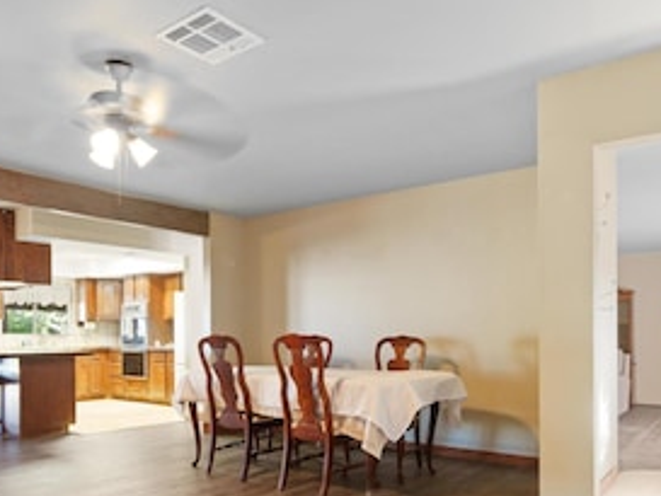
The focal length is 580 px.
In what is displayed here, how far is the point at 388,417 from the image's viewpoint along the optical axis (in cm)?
357

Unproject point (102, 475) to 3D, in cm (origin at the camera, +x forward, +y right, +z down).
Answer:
(416, -174, 175)

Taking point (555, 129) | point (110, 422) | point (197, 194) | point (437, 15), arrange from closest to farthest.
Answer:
point (437, 15) < point (555, 129) < point (197, 194) < point (110, 422)

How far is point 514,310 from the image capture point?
16.2 ft

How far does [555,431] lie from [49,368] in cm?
541

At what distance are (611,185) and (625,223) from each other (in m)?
3.72

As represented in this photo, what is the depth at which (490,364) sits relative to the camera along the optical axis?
500 centimetres

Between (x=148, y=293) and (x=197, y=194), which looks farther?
(x=148, y=293)

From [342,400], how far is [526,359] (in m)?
1.90

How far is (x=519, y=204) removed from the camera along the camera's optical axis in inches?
197

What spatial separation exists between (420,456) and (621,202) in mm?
3270

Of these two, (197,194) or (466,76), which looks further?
(197,194)

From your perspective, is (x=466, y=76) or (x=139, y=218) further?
(x=139, y=218)

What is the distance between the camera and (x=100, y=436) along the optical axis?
588cm

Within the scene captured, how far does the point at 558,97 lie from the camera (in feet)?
10.5

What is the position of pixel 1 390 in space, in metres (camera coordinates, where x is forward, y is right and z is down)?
(6.18, -3.66, 1.61)

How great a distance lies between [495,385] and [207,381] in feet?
8.04

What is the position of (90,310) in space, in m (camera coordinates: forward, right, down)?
(9.88, -4.15, 1.15)

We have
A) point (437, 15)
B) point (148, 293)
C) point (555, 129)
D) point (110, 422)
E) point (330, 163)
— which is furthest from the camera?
point (148, 293)

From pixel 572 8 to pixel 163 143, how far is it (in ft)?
8.83

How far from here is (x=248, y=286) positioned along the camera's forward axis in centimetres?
672

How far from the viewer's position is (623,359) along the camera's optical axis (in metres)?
7.85

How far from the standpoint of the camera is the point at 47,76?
309cm
